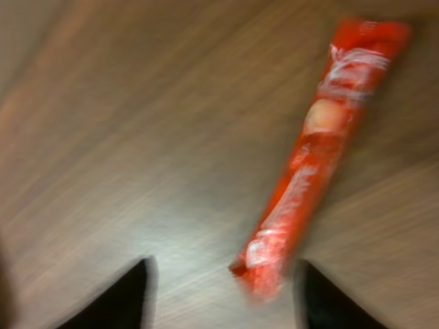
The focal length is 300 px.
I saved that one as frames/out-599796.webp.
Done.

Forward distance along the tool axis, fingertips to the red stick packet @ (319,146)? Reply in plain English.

The approach-axis offset between the TCP and the red stick packet @ (319,146) is 7.3 cm.

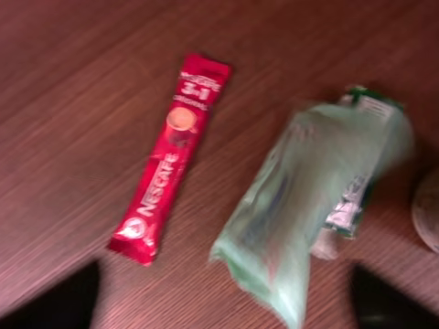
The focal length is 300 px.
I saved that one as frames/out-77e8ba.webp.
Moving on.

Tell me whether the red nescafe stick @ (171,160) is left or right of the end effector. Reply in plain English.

For alignment with the red nescafe stick @ (171,160), the direction of travel is left.

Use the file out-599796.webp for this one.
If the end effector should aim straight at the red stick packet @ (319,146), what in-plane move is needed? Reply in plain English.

In its own frame, the gripper should go toward the red stick packet @ (319,146) by 4.9 cm right and 1.5 cm up.

